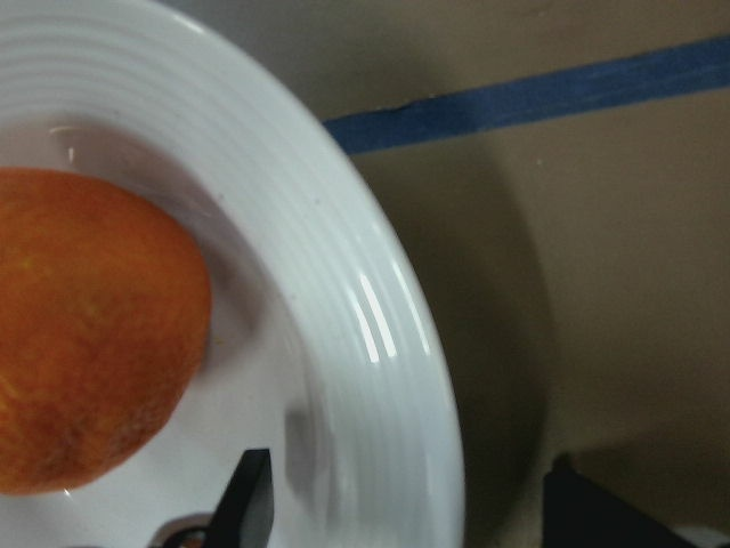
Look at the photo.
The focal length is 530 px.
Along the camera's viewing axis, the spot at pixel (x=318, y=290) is 0.115 meters out.
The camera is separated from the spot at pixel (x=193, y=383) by 0.159 meters.
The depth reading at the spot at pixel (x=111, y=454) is 0.120 meters.
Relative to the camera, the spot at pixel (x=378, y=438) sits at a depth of 0.115 meters.
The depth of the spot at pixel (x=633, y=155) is 0.113 meters.
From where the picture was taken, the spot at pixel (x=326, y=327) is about 0.117 meters away.
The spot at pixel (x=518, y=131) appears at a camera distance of 0.121 meters.
